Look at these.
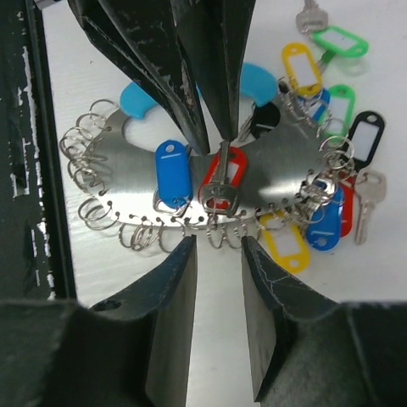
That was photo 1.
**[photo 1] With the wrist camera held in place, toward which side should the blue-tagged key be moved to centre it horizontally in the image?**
left

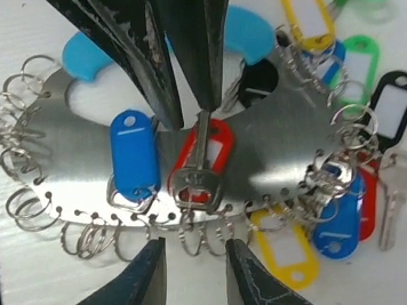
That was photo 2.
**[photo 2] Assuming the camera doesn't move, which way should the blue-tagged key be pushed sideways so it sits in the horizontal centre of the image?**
left

